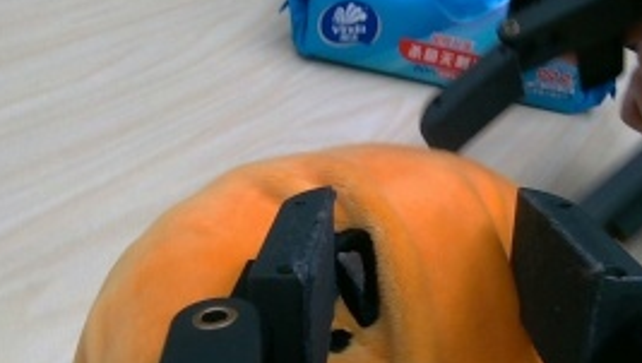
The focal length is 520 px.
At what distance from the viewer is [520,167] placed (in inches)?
11.10

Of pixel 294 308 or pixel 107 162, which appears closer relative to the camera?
pixel 294 308

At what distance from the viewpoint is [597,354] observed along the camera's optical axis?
69 millimetres

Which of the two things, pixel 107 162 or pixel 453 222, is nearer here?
pixel 453 222

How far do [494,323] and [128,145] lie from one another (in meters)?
0.220

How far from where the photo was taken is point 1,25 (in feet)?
1.090

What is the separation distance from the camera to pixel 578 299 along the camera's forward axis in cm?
7.2

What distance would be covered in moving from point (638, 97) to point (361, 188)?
17.6 centimetres

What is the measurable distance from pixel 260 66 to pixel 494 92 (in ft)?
0.626

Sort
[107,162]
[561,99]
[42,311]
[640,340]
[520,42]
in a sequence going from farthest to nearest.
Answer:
[561,99], [107,162], [42,311], [520,42], [640,340]

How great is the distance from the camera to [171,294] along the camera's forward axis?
0.095 meters

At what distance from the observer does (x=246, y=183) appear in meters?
0.122

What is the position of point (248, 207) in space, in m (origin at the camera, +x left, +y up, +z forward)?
(0.015, -0.006, 0.112)

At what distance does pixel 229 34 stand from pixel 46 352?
0.227m

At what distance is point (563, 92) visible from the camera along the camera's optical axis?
1.021 ft

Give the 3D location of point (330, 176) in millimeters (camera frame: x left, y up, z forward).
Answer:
(-2, 1, 110)

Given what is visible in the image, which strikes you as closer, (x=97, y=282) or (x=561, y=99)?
(x=97, y=282)

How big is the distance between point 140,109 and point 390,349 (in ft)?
0.740

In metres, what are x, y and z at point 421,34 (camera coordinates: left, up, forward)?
(-0.060, 0.087, 0.307)

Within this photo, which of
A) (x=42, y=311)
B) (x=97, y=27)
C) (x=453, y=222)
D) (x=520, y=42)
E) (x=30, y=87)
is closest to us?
(x=453, y=222)

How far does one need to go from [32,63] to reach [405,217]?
0.284 m

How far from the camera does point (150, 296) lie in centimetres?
9.7

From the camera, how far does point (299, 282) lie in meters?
0.072
